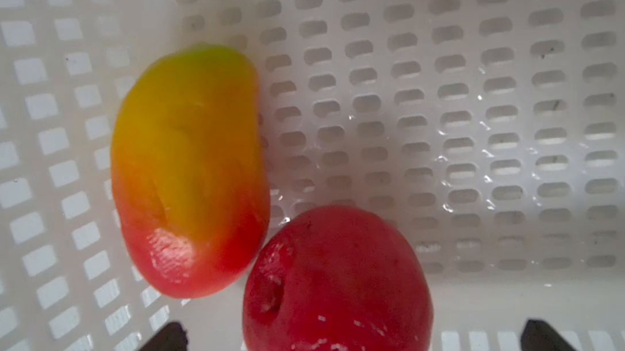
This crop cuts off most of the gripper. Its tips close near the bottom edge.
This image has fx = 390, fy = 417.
What is the forward (approach-axis) distance from the jaw tips to the apple? I need it in centimeters. Just the number.
=> 1.3
Left/right offset of the apple with respect to the end effector? I need it in centimeters. Just the number. Count left as positive.
=> 0.4
